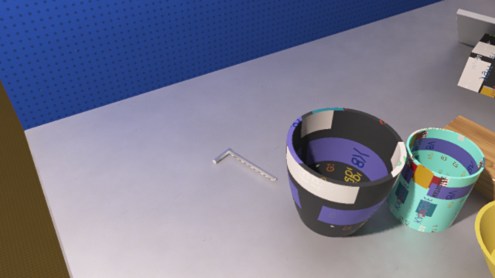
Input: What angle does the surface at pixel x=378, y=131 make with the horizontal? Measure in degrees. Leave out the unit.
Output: 87
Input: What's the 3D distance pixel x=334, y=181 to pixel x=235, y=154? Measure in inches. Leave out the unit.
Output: 5.4
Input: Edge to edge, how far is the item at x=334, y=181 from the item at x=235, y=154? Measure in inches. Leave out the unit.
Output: 1.0
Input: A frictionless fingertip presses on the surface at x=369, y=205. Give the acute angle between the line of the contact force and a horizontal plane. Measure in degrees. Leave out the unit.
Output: 8
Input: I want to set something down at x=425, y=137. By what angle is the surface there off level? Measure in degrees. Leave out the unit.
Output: 90
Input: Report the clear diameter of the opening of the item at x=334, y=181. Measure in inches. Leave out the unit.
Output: 3.0
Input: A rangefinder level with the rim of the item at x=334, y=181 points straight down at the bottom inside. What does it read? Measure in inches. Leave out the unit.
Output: 2.8
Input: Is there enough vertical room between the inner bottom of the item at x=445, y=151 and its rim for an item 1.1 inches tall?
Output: yes
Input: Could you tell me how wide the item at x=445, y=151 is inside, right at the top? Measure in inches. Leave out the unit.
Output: 2.0
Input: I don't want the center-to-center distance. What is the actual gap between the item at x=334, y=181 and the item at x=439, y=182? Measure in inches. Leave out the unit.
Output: 0.4
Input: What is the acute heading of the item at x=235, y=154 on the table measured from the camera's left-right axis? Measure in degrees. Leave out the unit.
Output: 41
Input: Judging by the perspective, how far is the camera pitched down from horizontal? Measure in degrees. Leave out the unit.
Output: 42
